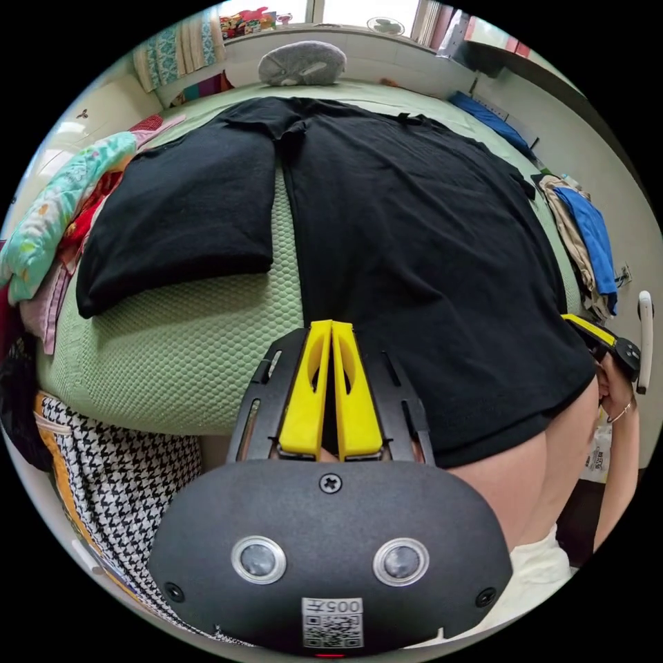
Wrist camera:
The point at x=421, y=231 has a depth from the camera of 0.20 metres.
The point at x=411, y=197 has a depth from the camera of 0.21 metres.
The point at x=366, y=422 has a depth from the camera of 0.07 metres.
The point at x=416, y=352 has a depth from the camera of 0.18 metres.
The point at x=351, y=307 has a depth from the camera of 0.18 metres.
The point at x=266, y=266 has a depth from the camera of 0.18 metres.
